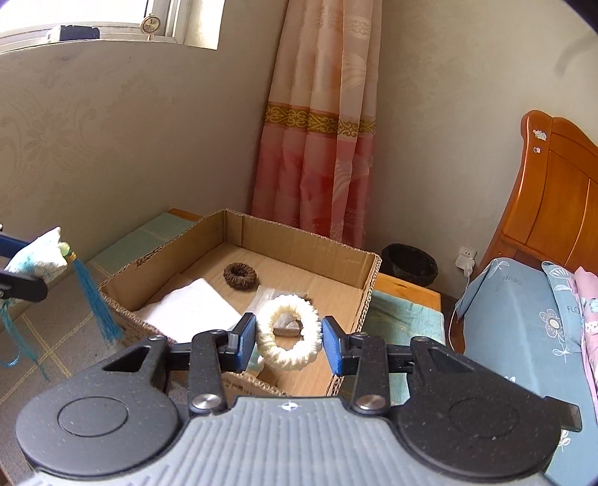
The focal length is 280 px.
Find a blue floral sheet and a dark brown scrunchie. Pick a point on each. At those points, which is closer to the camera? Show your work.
Blue floral sheet: at (515, 331), depth ~ 54.2 cm
Dark brown scrunchie: at (239, 276), depth ~ 37.7 cm
Comparison: 37.7 < 54.2
Closer: dark brown scrunchie
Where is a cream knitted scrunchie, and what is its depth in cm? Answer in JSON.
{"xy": [304, 353], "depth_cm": 12.8}
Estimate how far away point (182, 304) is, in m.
0.306
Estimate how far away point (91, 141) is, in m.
0.321
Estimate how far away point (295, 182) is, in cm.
81.9
